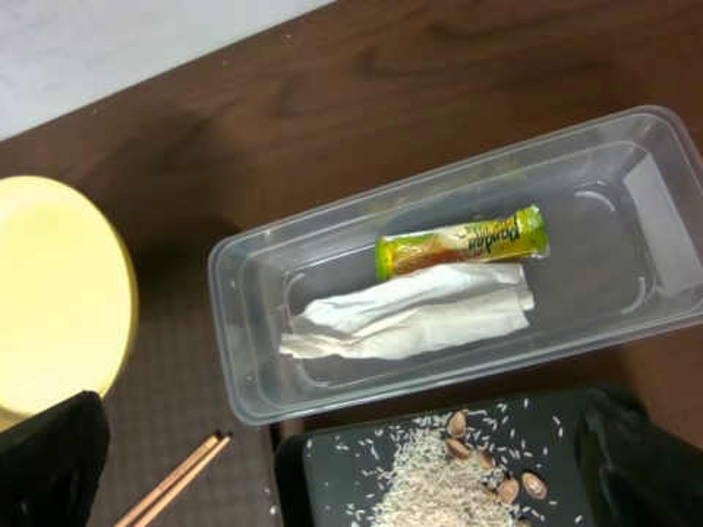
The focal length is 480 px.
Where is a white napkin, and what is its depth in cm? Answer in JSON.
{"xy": [454, 305], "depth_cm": 35.8}
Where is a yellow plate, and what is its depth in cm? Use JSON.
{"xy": [25, 299], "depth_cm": 35.7}
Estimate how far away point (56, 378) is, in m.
0.341
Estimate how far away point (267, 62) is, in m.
0.479
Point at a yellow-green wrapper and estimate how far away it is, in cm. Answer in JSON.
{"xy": [510, 236], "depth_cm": 36.4}
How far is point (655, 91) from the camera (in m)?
0.376
